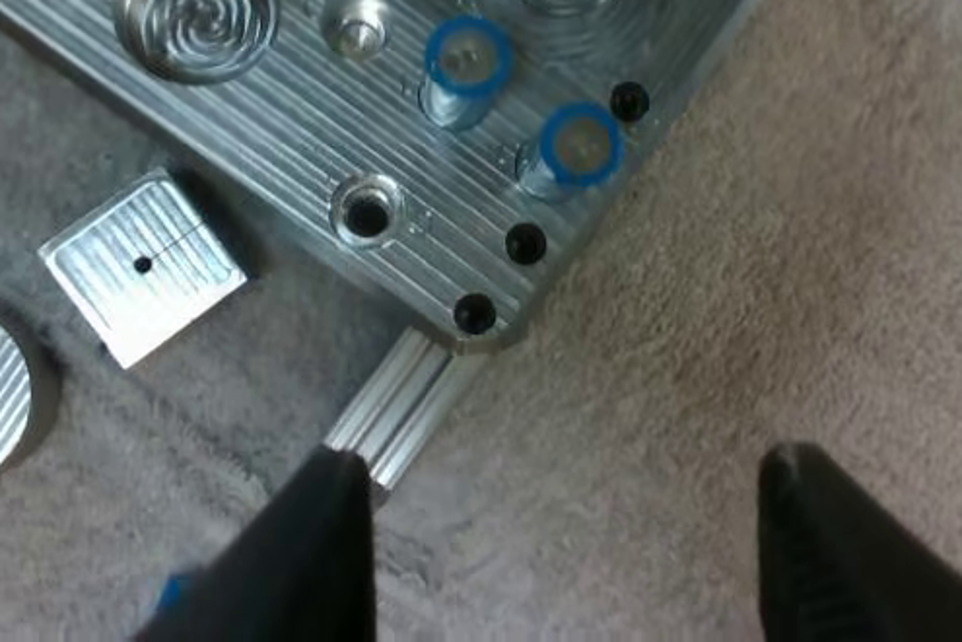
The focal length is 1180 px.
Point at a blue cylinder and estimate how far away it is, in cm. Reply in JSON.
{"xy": [469, 57], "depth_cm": 25.5}
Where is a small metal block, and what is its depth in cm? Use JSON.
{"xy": [140, 263], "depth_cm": 31.6}
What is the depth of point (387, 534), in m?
0.35
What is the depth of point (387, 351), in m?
0.35
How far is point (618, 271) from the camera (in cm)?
35.9
